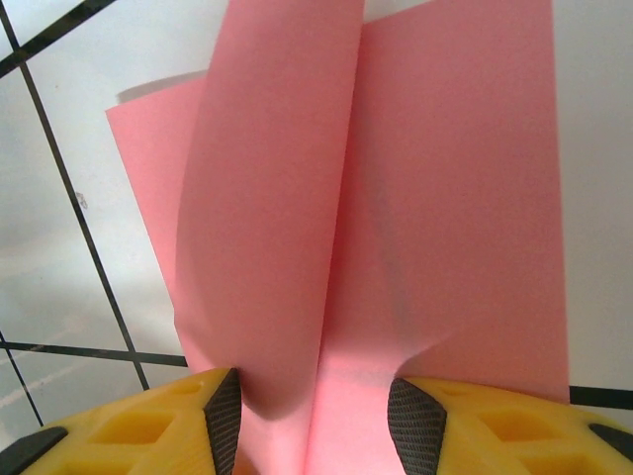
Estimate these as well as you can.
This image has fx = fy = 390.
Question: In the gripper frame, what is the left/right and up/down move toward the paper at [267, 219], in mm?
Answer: Left: 12 millimetres, up: 41 millimetres.

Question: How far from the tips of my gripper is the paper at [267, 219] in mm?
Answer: Roughly 43 millimetres.

